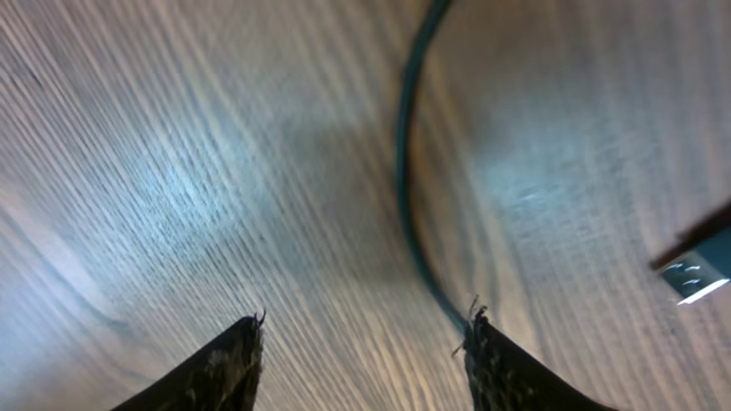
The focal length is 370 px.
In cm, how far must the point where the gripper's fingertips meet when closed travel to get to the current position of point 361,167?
5.5

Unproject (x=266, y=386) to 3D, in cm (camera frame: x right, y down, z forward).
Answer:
(-4.5, 8.1, 16.6)

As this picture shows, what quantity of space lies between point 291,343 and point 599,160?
13.3cm

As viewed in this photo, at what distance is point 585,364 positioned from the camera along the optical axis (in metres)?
0.143

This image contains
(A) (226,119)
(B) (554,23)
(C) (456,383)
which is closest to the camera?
(B) (554,23)

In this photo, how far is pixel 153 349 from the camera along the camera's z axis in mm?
166

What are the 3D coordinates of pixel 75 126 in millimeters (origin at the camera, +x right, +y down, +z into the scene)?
(-104, -29, 131)

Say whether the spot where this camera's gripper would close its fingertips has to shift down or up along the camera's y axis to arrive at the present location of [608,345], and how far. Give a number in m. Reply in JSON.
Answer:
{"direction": "down", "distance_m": 0.019}

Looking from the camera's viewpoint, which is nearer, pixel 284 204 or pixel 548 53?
pixel 548 53

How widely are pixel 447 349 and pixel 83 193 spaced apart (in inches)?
6.04

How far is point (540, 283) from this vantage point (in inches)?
5.23

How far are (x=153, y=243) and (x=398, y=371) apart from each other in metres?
0.111

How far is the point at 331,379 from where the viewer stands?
16.0 cm

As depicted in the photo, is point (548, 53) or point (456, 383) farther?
point (456, 383)

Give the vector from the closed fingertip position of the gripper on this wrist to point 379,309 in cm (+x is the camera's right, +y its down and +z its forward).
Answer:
(0.6, 0.7, 4.9)

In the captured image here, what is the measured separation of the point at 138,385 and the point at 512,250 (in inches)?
7.07

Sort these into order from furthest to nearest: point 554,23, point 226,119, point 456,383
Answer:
point 456,383, point 226,119, point 554,23

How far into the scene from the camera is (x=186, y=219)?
139mm

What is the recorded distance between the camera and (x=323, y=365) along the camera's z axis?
0.158 m

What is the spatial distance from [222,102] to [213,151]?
0.017 m

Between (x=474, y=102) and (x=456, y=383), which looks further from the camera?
(x=456, y=383)

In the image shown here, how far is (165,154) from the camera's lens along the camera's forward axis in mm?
131

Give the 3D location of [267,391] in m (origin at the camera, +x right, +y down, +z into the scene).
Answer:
(-0.045, 0.084, 0.167)

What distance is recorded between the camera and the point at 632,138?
112mm

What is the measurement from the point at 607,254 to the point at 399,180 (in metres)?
0.076

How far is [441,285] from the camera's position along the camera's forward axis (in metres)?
0.138

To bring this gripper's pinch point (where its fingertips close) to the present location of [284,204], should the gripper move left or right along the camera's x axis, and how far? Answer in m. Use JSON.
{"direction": "left", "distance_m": 0.028}
